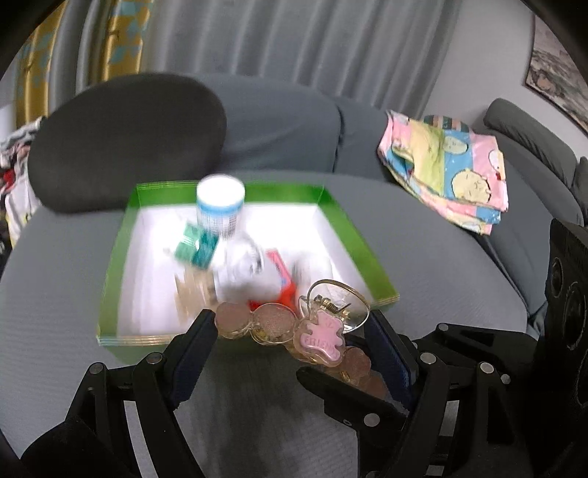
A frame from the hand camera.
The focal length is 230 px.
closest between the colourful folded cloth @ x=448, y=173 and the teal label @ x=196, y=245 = The teal label
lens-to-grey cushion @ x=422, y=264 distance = 38.2 cm
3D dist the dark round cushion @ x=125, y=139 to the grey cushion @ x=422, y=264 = 55.7 cm
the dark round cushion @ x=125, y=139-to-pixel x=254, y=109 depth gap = 19.8 cm
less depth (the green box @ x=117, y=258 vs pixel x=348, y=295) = Pixel x=348, y=295
